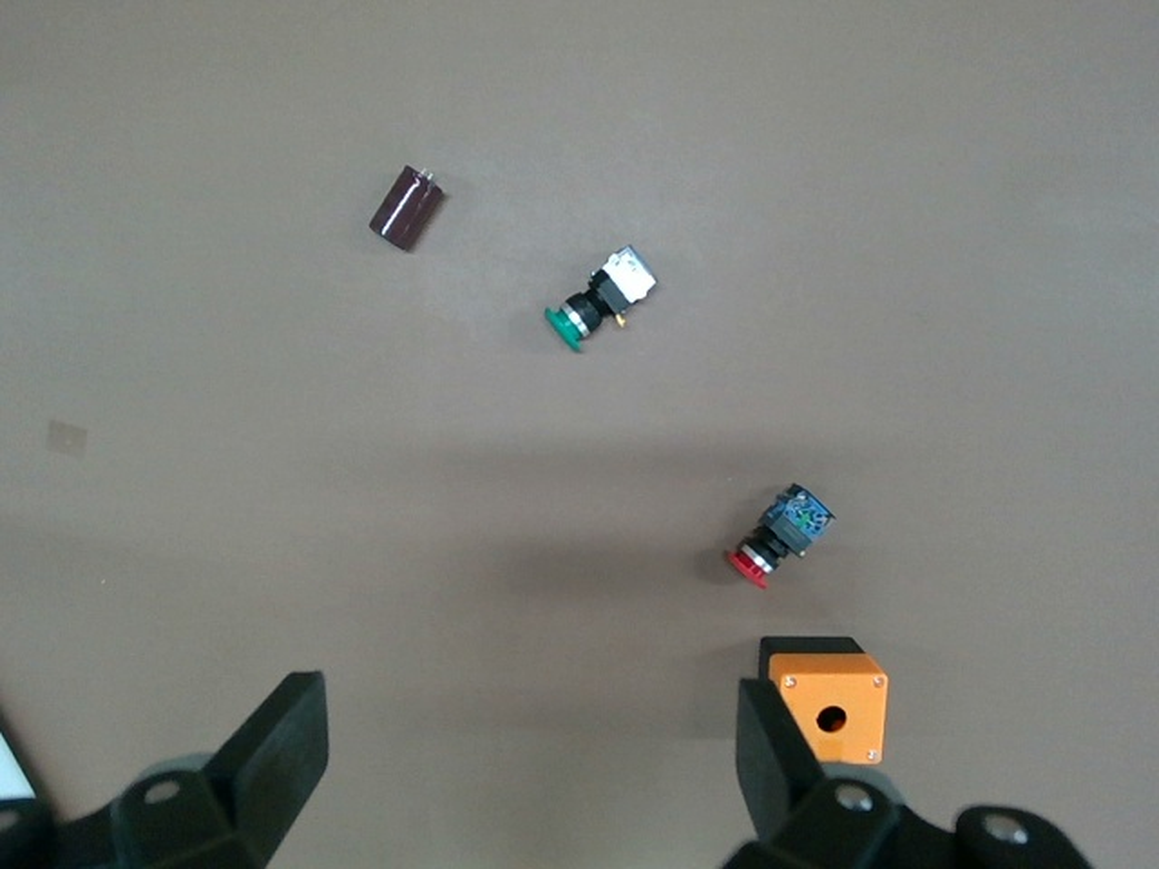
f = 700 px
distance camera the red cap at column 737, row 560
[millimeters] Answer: I'd say 530 millimeters.
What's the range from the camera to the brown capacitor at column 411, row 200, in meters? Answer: Around 0.484 meters.
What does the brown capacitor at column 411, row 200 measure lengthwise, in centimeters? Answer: It's 5.4 centimeters long.
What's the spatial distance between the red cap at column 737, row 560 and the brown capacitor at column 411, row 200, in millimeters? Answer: About 352 millimeters, straight-line.
